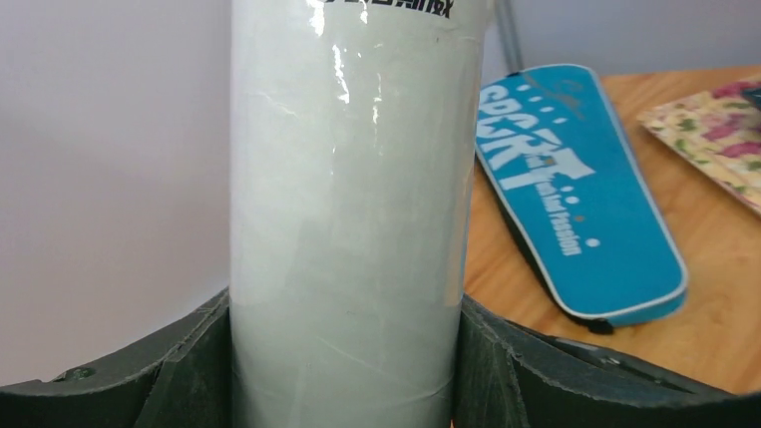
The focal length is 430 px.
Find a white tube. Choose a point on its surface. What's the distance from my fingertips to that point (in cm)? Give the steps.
Where the fingertips would meet: pixel (345, 294), depth ≈ 14.9 cm
White tube: pixel (357, 70), depth ≈ 8.3 cm
Ahead = object depth - fingertip depth = 8.3 - 14.9 = -6.6 cm
Right of the fingertips ≈ 0.3 cm
Down from the fingertips ≈ -5.1 cm
Total distance = √(ahead² + right² + down²) = √((-6.6)² + 0.3² + (-5.1)²) = 8.3 cm
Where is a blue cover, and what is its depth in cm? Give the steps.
Position in the image: (579, 212)
Edges: (513, 229), (638, 172)
Span in pixels = √((638 - 513)² + (229 - 172)²) = 137 px
Physical span ≈ 15.8 cm
Distance from the camera = focal length · physical span / span in pixels = 430 · 15.8 / 137 = 49.6 cm
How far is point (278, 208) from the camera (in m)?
0.09
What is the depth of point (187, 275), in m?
0.67
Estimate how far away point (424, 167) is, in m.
0.09
